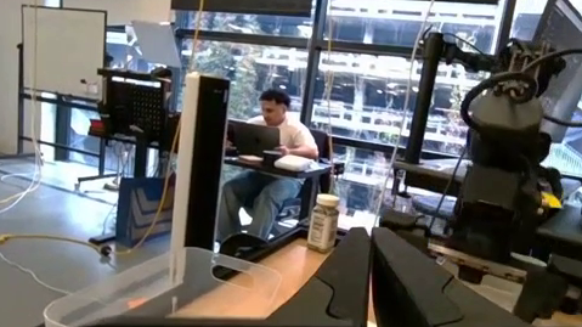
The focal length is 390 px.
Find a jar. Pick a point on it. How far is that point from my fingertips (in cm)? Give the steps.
Where the fingertips would meet: at (358, 246), depth ~ 11.0 cm
Jar: at (322, 234), depth ~ 75.5 cm
Ahead = object depth - fingertip depth = 75.5 - 11.0 = 64.5 cm
Right of the fingertips ~ -0.9 cm
Down from the fingertips ~ 8.8 cm
Distance = sqrt(ahead**2 + right**2 + down**2) = sqrt(64.5**2 + (-0.9)**2 + 8.8**2) = 65.1 cm
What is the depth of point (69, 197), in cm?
367.1
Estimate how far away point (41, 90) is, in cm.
360.9
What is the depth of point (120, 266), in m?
2.51
